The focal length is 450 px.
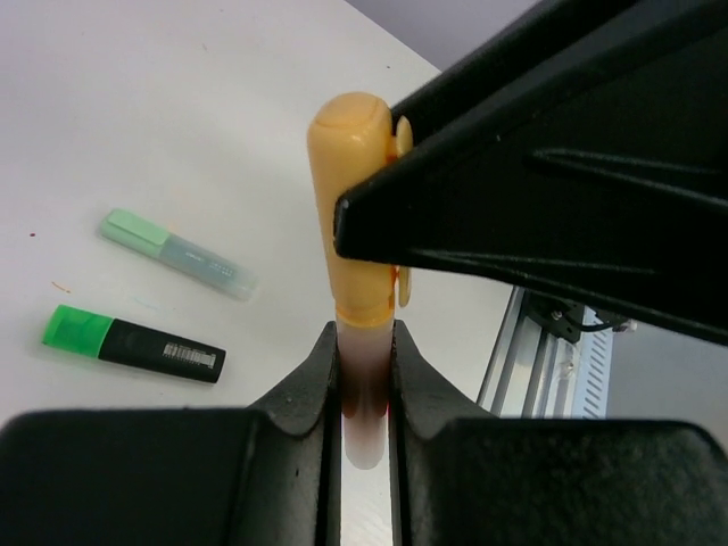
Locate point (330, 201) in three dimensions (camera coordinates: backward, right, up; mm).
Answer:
(-82, -7, 13)

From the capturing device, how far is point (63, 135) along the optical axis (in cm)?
34.8

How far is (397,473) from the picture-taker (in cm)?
8.4

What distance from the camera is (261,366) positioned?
31.9 cm

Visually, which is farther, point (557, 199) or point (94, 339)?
point (94, 339)

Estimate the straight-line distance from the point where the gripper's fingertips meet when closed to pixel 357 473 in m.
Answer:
0.199

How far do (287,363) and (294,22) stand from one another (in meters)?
0.466

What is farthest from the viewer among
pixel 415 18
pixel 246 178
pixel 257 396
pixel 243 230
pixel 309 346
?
pixel 415 18

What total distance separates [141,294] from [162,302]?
0.015 meters

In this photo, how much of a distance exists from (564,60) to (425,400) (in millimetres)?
63

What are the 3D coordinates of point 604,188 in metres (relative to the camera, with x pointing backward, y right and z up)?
(-0.071, 0.038, 0.014)

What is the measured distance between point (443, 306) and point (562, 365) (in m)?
0.140

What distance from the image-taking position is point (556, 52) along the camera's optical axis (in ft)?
0.246

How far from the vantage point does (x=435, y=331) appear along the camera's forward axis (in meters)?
0.403

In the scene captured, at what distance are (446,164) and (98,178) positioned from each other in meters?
0.356

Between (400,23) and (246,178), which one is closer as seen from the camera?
(246,178)

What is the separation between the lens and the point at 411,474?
0.061 m

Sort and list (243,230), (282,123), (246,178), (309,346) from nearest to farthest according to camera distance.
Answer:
(309,346) < (243,230) < (246,178) < (282,123)

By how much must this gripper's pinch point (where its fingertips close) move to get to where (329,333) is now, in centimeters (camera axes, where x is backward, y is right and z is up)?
(1.2, -1.1, 0.0)

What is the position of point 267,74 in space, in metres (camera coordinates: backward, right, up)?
(-0.495, -0.115, 0.223)

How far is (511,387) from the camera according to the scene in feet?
1.329

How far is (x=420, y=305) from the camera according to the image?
16.20 inches

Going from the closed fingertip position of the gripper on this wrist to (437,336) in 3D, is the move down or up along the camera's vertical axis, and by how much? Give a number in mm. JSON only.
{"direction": "down", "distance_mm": 37}

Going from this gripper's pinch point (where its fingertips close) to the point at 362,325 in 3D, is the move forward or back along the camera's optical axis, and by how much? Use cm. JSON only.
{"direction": "back", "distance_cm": 4.7}

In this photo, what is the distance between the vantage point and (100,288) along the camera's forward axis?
300mm

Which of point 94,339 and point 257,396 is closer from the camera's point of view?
point 94,339

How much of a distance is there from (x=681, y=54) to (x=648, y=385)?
525mm
